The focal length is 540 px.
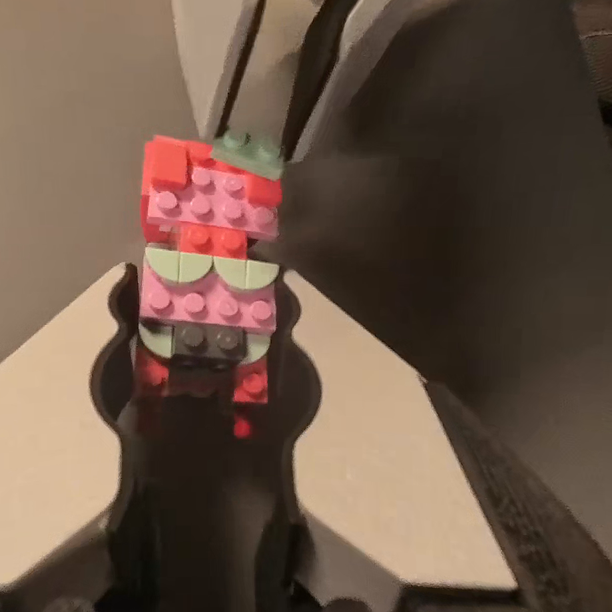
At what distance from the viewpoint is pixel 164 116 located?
18.2cm

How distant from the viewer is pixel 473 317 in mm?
198

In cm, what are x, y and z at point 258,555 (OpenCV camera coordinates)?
(-1.4, 6.6, 13.9)

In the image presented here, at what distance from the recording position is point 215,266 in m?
0.123

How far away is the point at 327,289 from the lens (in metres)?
0.180

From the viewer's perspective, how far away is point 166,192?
0.406 ft

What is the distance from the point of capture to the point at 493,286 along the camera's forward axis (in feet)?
0.679

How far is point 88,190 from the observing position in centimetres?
16.1

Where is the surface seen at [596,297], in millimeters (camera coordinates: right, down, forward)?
(104, -3, 223)

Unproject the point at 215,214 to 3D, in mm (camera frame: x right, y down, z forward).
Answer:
(-23, -22, 128)

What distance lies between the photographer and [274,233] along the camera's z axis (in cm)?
13.3

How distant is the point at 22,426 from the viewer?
7.7 centimetres
